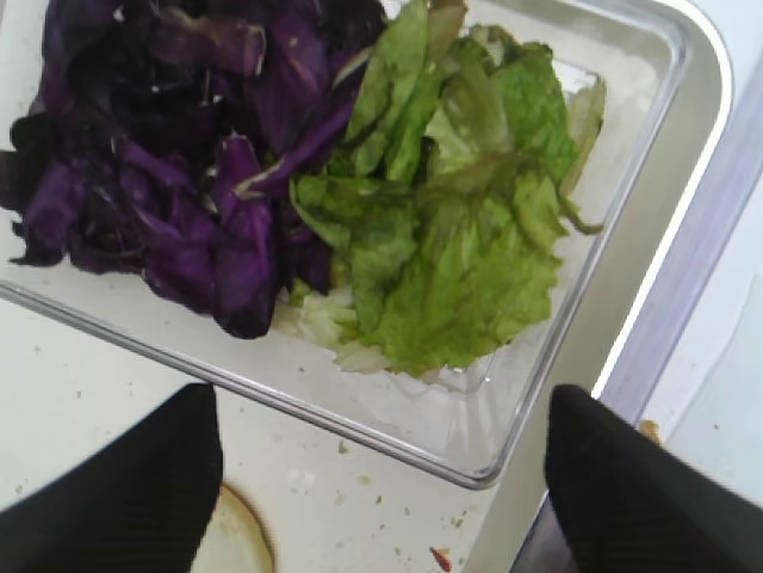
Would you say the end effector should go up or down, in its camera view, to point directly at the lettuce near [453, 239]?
Up
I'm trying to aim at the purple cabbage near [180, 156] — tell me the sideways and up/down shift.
0.064 m to the left, then 0.039 m up
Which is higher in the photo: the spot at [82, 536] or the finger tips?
The finger tips
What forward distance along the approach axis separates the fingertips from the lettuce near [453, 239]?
0.050 m
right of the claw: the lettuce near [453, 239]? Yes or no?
Yes
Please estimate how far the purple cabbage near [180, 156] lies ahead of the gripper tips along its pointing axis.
0.088 m
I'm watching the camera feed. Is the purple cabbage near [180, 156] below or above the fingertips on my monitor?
Above
